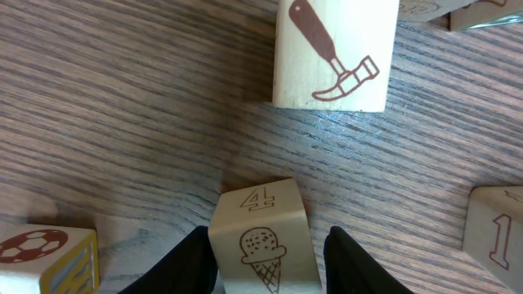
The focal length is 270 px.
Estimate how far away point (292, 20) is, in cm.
6.6
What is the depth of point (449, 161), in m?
0.104
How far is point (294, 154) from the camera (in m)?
0.104
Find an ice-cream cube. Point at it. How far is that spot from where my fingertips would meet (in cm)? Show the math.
Where the fingertips would meet: at (259, 241), depth ≈ 9.5 cm
Ice-cream cube: at (261, 237), depth ≈ 8.0 cm
Forward = object depth - fingertip depth = 8.0 - 9.5 = -1.5 cm
Right of the fingertips ≈ 0.1 cm
Down from the fingertips ≈ -0.7 cm
Total distance = √(forward² + right² + down²) = √((-1.5)² + 0.1² + (-0.7)²) = 1.7 cm
